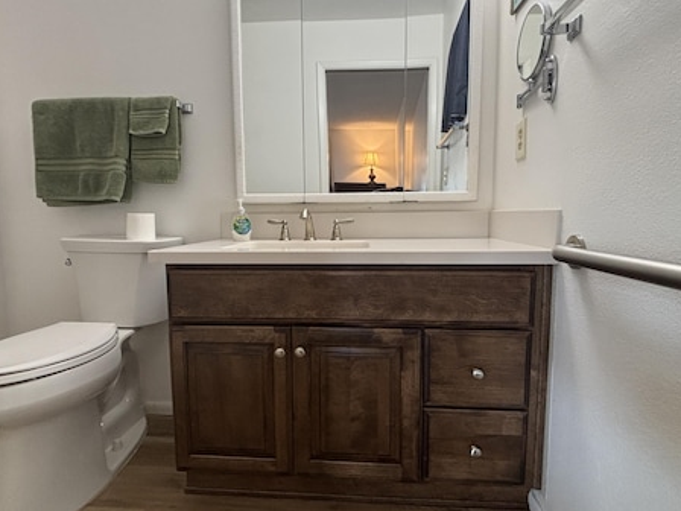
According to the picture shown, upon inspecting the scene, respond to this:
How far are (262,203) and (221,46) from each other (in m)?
0.65

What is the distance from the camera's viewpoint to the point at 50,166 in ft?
5.21

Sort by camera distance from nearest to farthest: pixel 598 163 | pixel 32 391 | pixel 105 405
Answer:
pixel 598 163 < pixel 32 391 < pixel 105 405

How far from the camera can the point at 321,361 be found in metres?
1.15

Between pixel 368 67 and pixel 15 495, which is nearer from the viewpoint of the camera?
pixel 15 495

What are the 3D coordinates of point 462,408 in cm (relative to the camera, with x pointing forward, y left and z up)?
(114, -35, -43)

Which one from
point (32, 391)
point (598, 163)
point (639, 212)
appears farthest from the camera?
point (32, 391)

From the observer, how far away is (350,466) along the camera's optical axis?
1.17m

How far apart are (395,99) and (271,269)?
0.89m

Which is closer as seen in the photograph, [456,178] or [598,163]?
[598,163]

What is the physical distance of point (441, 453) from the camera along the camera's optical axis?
3.79 ft

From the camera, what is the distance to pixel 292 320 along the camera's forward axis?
3.76 ft

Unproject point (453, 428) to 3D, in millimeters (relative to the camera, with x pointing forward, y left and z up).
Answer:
(1145, -322, -493)

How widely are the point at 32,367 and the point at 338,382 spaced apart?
2.67ft

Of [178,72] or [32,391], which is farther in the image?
[178,72]

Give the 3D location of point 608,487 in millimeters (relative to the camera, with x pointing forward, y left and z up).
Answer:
(831, -552, -478)

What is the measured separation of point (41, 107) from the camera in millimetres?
1573

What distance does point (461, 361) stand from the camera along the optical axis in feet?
3.69

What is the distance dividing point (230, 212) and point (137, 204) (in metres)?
0.41

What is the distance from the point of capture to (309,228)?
5.28 ft

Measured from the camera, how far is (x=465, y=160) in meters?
1.58

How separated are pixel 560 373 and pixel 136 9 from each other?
1989 millimetres

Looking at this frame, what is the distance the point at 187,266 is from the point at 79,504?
2.64 ft
